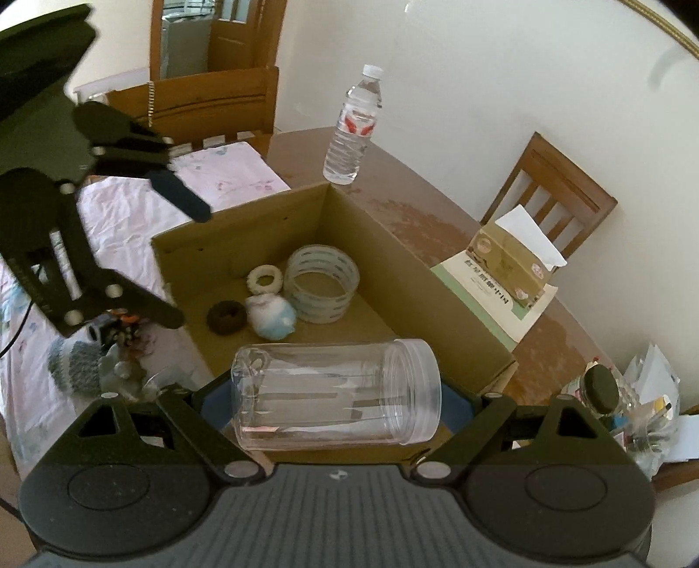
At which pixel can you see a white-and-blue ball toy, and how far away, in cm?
[273,316], 31.5 cm

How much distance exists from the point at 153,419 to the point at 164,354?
0.863 feet

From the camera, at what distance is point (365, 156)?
0.649 metres

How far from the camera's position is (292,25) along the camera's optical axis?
147.6cm

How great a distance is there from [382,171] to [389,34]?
3.535 feet

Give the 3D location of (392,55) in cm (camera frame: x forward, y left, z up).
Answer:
(116.5, -24.7, 111.8)

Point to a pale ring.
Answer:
[265, 276]

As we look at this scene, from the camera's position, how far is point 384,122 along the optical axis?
4.562 ft

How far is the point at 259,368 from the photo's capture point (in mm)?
121

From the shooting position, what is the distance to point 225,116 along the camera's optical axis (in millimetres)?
604

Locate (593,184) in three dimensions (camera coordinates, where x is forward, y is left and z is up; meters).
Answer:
(0.789, -0.855, 0.388)

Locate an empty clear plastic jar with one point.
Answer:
(336, 393)

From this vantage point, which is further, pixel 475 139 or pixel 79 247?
pixel 475 139

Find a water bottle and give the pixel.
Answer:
[354,127]

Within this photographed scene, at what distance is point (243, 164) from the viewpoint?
1.711 feet

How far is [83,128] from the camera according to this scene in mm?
132

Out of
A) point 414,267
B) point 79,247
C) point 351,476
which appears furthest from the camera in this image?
point 414,267

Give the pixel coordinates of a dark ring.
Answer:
(226, 317)

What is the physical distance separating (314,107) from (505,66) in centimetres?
116.3

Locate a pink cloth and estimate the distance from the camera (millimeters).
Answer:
[130,209], 403 millimeters

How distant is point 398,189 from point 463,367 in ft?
1.301

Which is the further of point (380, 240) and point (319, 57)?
point (319, 57)

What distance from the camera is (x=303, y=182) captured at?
53.8 cm
